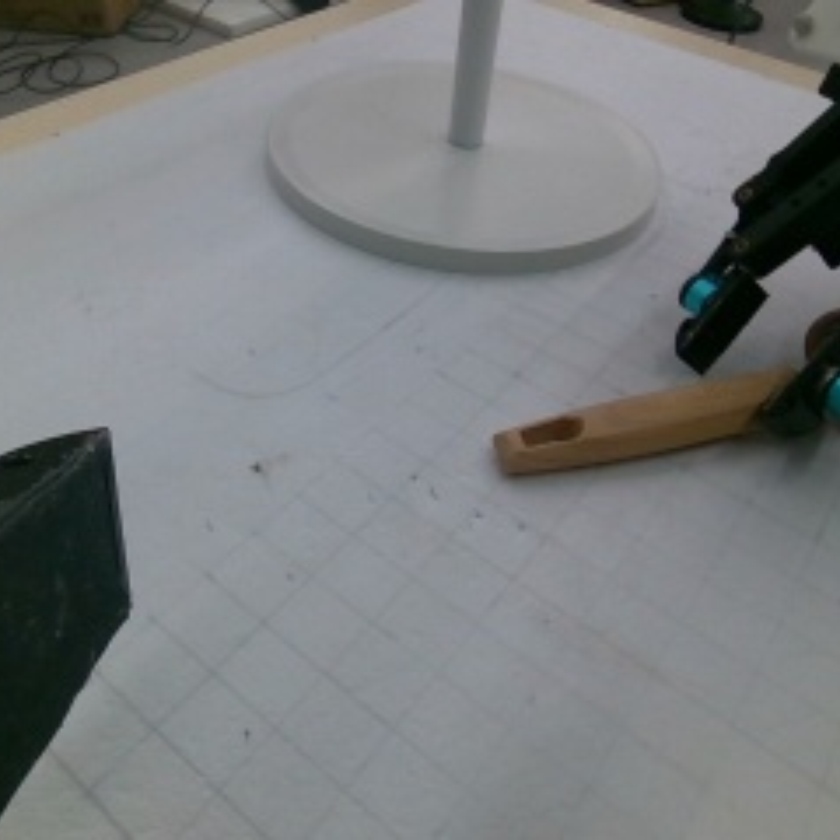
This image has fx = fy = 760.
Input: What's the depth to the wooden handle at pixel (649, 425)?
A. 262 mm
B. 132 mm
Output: A
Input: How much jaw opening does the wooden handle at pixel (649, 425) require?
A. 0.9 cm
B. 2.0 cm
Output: B
